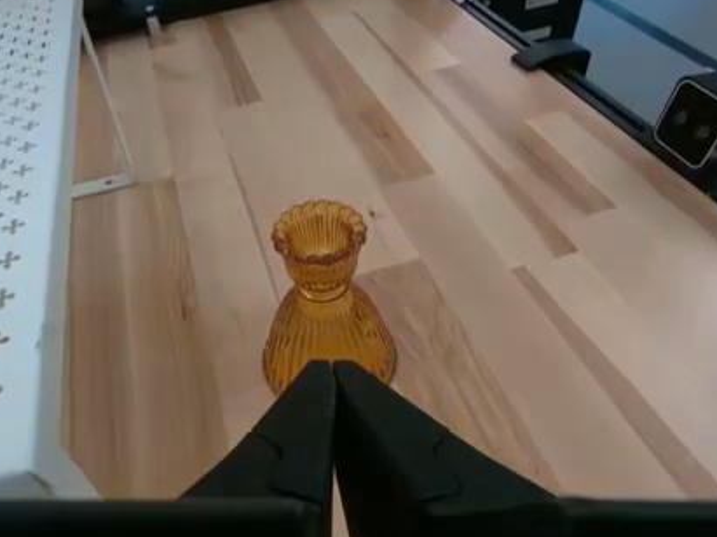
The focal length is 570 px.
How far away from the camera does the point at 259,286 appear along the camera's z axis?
34.3 cm

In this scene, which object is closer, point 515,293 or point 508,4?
point 515,293

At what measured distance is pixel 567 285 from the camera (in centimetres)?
34.0

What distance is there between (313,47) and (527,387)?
431mm

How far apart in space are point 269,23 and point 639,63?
2118 mm

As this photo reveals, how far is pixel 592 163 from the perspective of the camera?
423 millimetres

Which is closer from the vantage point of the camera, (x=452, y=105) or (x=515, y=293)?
(x=515, y=293)

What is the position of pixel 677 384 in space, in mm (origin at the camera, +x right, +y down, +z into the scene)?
(153, 57, 292)

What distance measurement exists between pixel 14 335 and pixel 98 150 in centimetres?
37.4

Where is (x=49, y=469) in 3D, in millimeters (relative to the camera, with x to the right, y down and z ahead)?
(-70, 46, 118)

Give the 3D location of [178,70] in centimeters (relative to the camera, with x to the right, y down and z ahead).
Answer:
(-18.4, -20.2, 56.4)

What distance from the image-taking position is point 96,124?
0.497m

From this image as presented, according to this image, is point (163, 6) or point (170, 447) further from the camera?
point (163, 6)

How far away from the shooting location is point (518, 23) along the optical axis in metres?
0.805

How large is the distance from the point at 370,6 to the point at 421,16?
67 millimetres

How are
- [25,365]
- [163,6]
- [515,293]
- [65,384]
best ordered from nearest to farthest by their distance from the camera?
1. [25,365]
2. [65,384]
3. [515,293]
4. [163,6]

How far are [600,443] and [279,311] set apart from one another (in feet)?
0.527

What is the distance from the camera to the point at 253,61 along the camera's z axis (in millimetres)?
570

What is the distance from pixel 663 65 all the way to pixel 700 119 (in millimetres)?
2243

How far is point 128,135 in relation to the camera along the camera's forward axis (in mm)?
479

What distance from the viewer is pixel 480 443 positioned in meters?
0.269

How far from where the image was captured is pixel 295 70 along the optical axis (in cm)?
55.0

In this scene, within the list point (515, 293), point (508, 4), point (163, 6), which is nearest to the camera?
point (515, 293)
